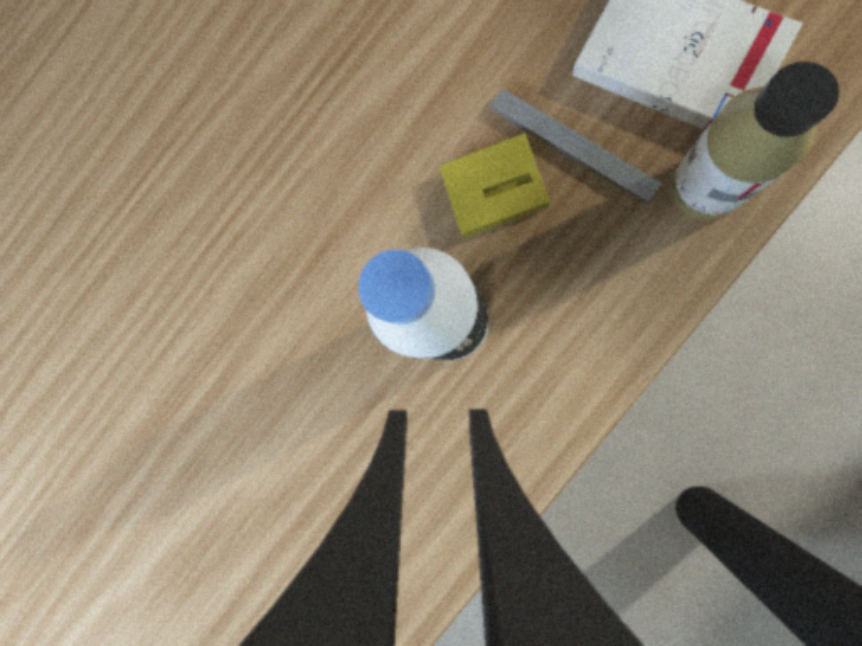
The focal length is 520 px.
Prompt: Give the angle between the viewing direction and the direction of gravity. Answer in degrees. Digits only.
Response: 11

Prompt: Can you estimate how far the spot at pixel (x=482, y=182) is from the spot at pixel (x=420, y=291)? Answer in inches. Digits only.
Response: 7

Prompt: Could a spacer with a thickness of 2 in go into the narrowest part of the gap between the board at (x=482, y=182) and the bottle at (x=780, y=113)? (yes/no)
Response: Yes.

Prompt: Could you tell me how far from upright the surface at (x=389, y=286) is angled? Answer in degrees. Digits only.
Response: 90

